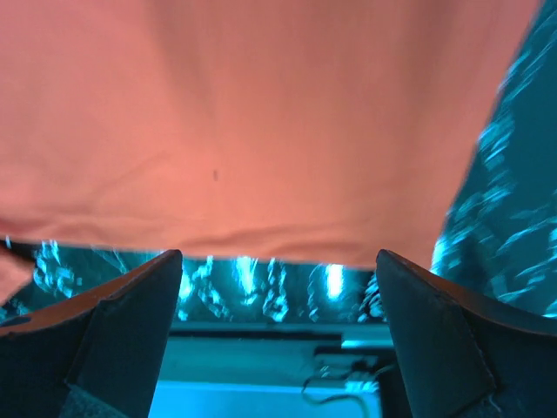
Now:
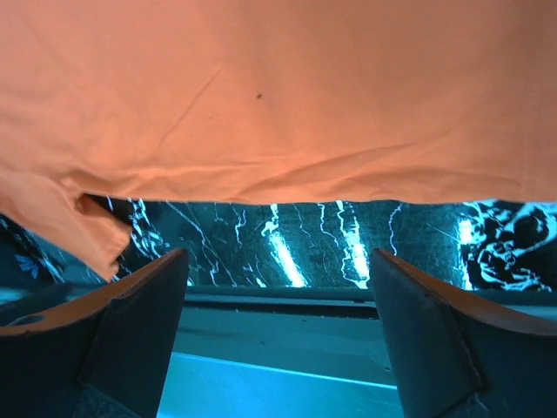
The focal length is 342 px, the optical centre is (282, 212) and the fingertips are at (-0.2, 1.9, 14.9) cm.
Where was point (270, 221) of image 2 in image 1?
[203, 268]
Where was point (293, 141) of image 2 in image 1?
[240, 212]
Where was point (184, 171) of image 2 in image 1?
[118, 221]
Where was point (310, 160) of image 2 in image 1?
[253, 227]
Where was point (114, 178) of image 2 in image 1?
[24, 220]
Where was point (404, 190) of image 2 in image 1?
[328, 255]
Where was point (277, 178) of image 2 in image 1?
[219, 237]
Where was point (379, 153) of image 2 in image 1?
[313, 228]
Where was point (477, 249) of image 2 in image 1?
[369, 296]
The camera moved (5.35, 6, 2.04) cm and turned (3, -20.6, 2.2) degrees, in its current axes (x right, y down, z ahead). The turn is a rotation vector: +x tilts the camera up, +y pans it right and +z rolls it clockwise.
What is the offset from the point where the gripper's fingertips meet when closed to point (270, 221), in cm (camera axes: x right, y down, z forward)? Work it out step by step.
Match in image 1: (203, 268)
Lens distortion: small
With the camera's turn undone = (203, 268) rotated by (-3, 20.6, -2.2) degrees = (330, 286)
Parallax in y = 286 - 221 = 65 px
Pixels from centre = 286 - 212 = 74 px
Depth = (focal length × move down - pixels from centre × move ahead) / parallax = (342 × 6 - 74 × 2.04) / 65 = (2052 - 150.96) / 65 = 1901.04 / 65 = 29.2 cm
Right of the camera = (x - centre x) × depth / focal length = (270 - 282) × 29.2 / 342 = -1.0 cm
Down from the camera = (y - centre y) × depth / focal length = (221 - 212) × 29.2 / 342 = 0.8 cm
Offset = (right, down, depth) - fingertips = (-1.0, 0.8, 29.2) - (-0.2, 1.9, 14.9) = (-0.8, -1.1, 14.3) cm
Would closing now pinch that exact spot? no
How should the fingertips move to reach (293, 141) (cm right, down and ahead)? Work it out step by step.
Match in image 1: (240, 212)
Lens distortion: small
With the camera's turn undone = (240, 212) rotated by (-3, 20.6, -2.2) degrees = (365, 230)
Parallax in y = 230 - 141 = 89 px
Pixels from centre = 230 - 212 = 18 px
Depth = (focal length × move down - pixels from centre × move ahead) / parallax = (342 × 6 - 18 × 2.04) / 89 = (2052 - 36.72) / 89 = 2015.28 / 89 = 22.6 cm
Right of the camera = (x - centre x) × depth / focal length = (293 - 282) × 22.6 / 342 = 0.7 cm
Down from the camera = (y - centre y) × depth / focal length = (141 - 212) × 22.6 / 342 = -4.7 cm
Offset = (right, down, depth) - fingertips = (0.7, -4.7, 22.6) - (-0.2, 1.9, 14.9) = (0.9, -6.6, 7.7) cm
Would closing now pinch that exact spot? no
